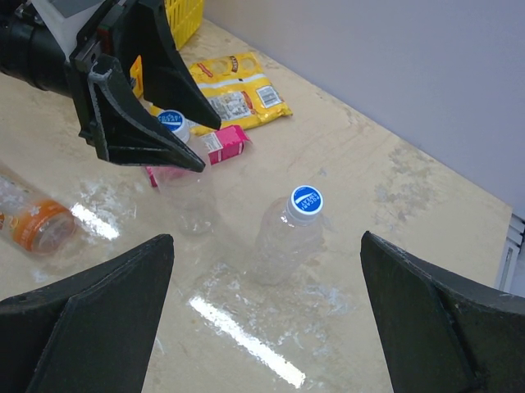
<question>distance from camera to the yellow snack packet? Tell me briefly.</question>
<answer>Estimated at 22.9 inches.</answer>
<question>How wide should I open the fingers to get around the white cap near (305,204)? Answer in a sentence.</question>
<answer>It measures about 1.1 inches.</answer>
<question>Say the depth of the white cap near (305,204). Tell me briefly.</question>
<answer>Approximately 11.1 inches.</answer>
<question>Tell me the distance from the camera to the bottle near (290,232). Tell me briefly.</question>
<answer>12.2 inches, roughly.</answer>
